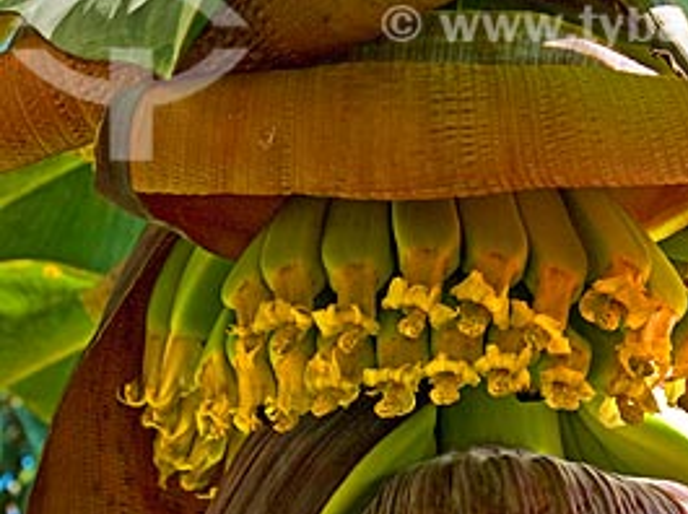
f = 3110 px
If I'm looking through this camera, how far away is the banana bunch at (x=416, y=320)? 101.1 cm
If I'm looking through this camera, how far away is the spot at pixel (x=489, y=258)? 100.7 cm
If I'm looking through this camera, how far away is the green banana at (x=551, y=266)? 100.8 cm
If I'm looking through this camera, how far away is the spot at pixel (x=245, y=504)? 103.8 cm
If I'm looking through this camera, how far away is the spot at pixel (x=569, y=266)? 100.9 cm
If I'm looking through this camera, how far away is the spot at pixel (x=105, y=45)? 84.9 cm
